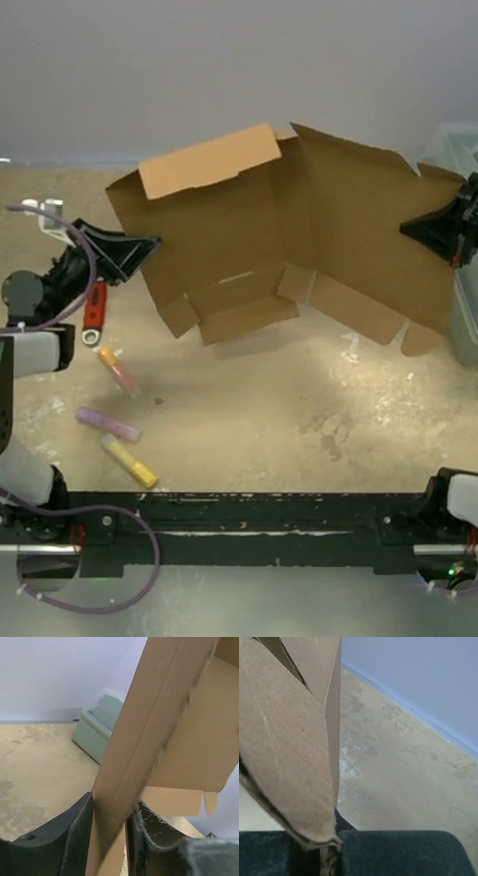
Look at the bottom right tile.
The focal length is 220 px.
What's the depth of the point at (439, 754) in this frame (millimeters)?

Approximately 616 mm.

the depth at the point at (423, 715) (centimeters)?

Approximately 69.4 cm.

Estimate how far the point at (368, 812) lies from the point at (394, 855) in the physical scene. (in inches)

Approximately 19.5 in.

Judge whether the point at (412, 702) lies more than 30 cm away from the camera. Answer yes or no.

Yes.

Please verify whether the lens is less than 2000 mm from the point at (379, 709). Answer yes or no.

Yes.

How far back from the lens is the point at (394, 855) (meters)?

Approximately 0.033 m.

